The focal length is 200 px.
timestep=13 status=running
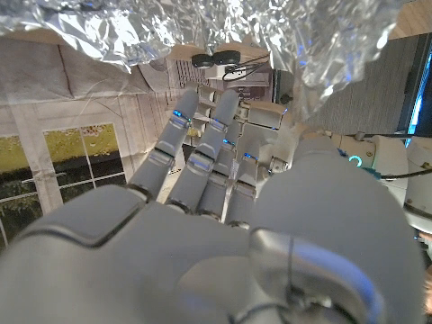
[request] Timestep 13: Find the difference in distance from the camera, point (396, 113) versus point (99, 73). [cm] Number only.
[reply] 129.6
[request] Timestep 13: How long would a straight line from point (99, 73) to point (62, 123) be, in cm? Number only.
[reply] 14.3
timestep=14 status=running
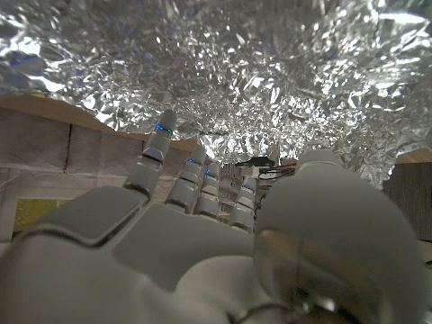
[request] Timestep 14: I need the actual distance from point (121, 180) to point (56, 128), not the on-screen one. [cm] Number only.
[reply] 19.7
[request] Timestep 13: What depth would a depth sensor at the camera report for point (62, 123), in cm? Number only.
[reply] 48.9
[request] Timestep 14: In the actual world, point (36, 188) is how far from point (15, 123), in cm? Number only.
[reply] 15.1
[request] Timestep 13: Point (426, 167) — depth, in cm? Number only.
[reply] 20.0
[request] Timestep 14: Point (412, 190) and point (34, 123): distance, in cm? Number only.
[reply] 261.8
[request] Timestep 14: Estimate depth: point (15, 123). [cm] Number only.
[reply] 48.7
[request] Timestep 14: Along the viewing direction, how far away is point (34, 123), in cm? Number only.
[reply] 50.5
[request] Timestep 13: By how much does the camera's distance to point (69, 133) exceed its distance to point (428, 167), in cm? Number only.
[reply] 29.9
